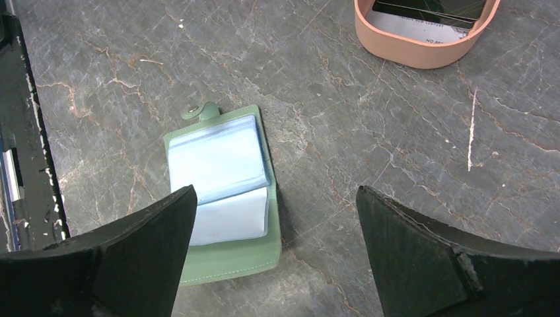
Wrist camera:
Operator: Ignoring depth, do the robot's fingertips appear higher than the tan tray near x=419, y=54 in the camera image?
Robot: No.
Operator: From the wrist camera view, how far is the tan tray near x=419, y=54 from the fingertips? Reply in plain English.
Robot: The tan tray near x=419, y=54 sits 6.5 inches from the gripper's fingertips.
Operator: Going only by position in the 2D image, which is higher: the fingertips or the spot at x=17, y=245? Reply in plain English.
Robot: In the 2D image, the fingertips appear higher than the spot at x=17, y=245.
